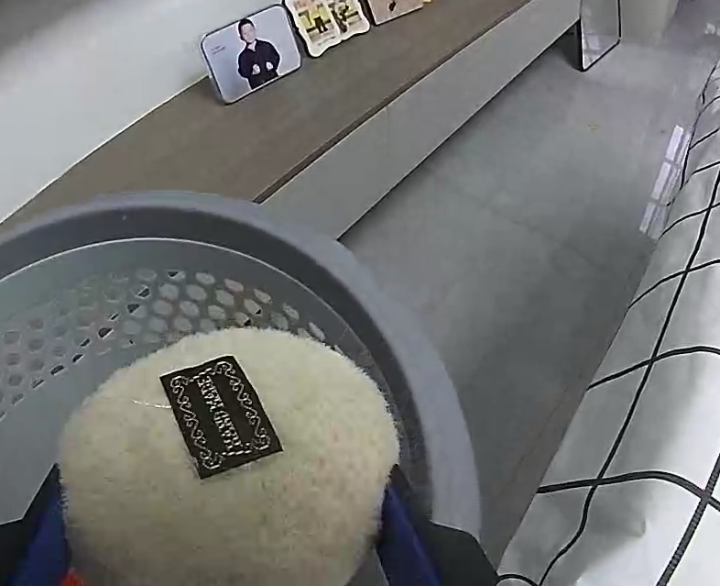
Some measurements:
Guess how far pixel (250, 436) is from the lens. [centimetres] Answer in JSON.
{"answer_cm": 9.5}
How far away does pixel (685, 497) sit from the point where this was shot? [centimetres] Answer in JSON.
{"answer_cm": 10.9}
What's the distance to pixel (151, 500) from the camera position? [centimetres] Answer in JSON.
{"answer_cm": 8.6}
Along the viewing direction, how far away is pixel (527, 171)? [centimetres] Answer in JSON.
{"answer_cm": 129.3}
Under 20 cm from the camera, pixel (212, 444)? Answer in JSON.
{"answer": true}
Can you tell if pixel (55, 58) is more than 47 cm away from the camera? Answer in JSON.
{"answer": true}
